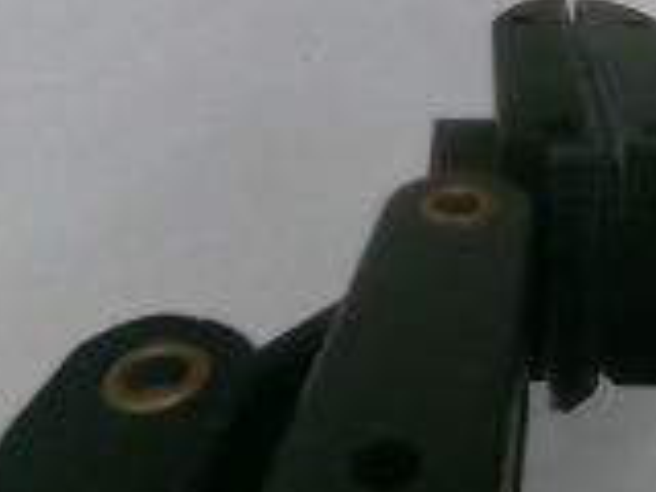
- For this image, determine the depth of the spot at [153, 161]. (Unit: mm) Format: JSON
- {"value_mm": 153}
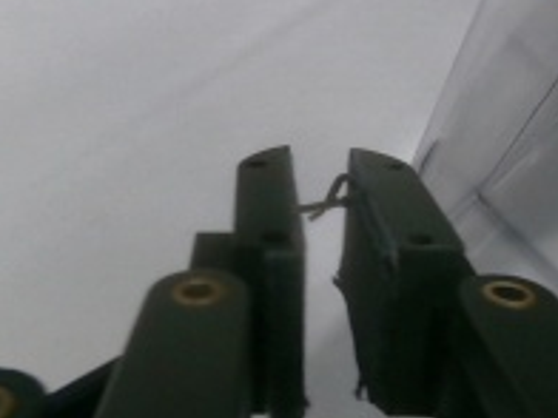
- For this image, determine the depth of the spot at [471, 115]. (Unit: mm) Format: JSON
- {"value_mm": 167}
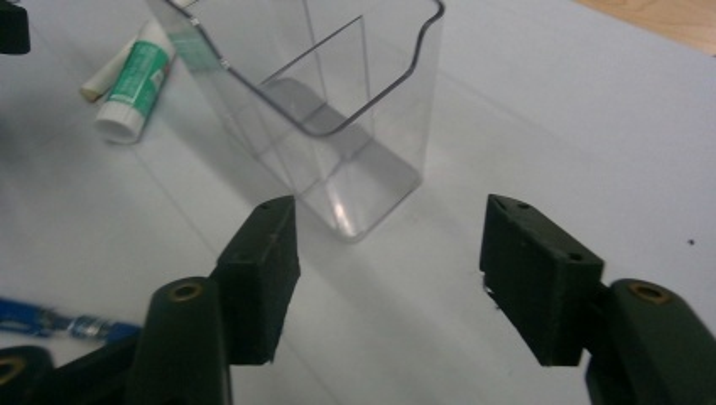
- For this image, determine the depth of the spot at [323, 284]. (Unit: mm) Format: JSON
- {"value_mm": 181}
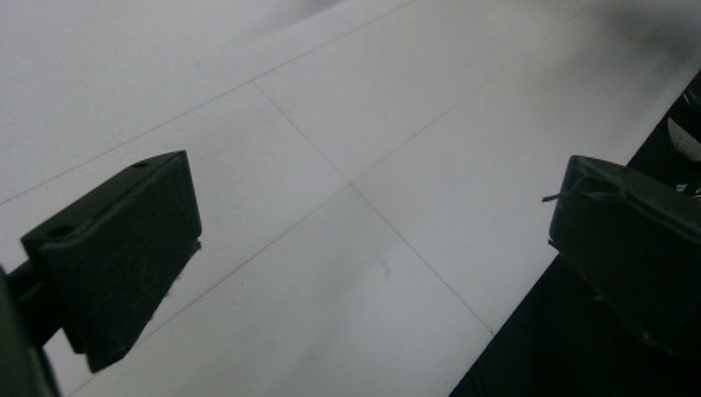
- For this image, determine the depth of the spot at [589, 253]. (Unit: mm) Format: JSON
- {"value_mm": 75}
